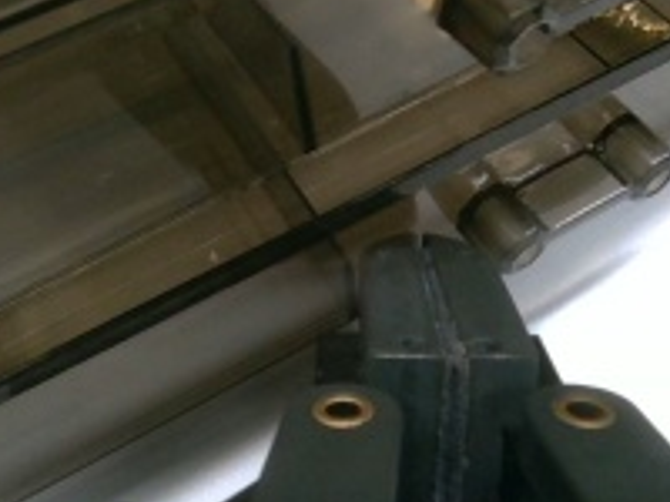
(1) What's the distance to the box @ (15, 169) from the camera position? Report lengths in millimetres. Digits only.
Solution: 74
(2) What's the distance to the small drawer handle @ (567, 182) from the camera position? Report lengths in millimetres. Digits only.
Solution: 103
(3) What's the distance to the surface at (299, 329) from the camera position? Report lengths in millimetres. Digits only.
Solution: 103
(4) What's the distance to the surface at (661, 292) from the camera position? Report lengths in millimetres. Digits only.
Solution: 123
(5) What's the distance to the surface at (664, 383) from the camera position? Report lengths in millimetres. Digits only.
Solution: 115
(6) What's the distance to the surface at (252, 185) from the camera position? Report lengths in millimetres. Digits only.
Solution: 93
